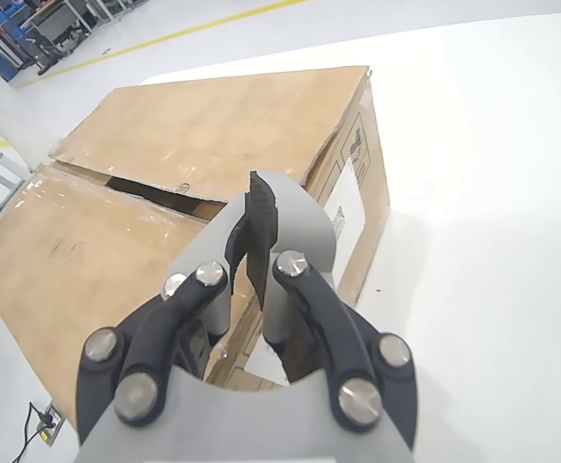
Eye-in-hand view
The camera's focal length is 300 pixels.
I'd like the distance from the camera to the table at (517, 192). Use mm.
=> 259 millimetres
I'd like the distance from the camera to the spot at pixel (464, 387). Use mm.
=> 216 millimetres
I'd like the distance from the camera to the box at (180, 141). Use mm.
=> 194 millimetres
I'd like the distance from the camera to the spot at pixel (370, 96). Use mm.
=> 177 millimetres
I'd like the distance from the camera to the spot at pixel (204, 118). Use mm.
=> 199 millimetres
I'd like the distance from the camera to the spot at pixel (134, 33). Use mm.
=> 2990 millimetres
